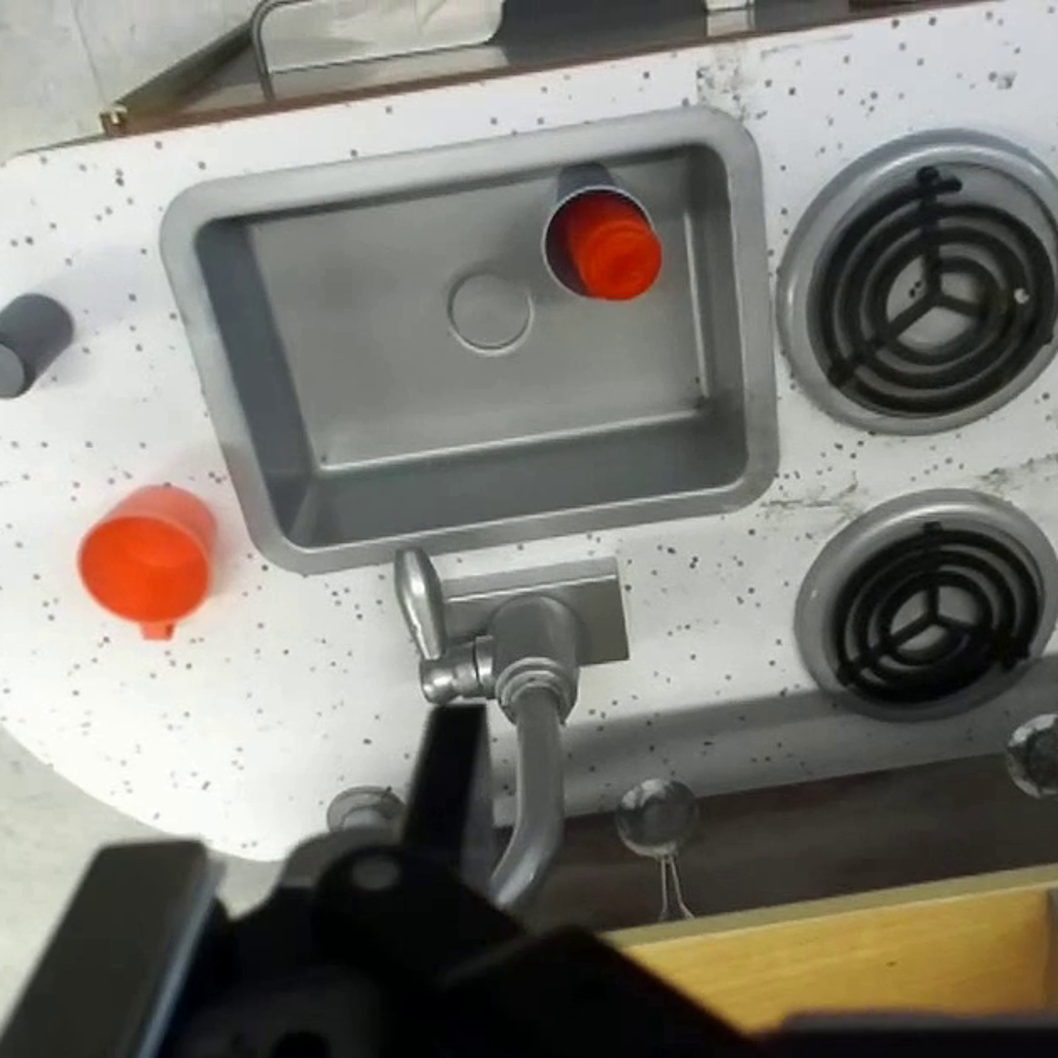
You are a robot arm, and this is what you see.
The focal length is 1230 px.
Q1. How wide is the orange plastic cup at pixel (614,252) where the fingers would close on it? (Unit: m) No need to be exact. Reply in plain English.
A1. The physical width of the orange plastic cup at pixel (614,252) comes out to 0.03 m.

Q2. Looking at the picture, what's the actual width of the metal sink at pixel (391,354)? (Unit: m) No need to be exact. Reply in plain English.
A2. Width-wise, the metal sink at pixel (391,354) comes in at 0.18 m.

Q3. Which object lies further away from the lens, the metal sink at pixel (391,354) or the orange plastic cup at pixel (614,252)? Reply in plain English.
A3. Of the metal sink at pixel (391,354) and the orange plastic cup at pixel (614,252), the more distant from the viewpoint is the metal sink.

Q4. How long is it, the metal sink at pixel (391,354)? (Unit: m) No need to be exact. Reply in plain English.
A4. End to end, the metal sink at pixel (391,354) spans about 0.25 m.

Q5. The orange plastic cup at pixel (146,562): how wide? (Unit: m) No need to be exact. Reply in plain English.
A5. The real width of the orange plastic cup at pixel (146,562) is roughly 0.06 m.

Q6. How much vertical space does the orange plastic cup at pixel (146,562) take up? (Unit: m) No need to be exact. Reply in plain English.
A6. As it sits, the orange plastic cup at pixel (146,562) is 0.05 m tall.

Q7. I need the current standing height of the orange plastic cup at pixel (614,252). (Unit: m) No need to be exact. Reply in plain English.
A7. The orange plastic cup at pixel (614,252) stands 0.03 m high.

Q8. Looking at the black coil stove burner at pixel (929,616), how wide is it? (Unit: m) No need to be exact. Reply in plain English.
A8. The width of the black coil stove burner at pixel (929,616) is 0.11 m.

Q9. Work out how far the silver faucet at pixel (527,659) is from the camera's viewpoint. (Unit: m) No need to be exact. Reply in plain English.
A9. Along the camera's viewing axis, the silver faucet at pixel (527,659) is 0.55 m out.

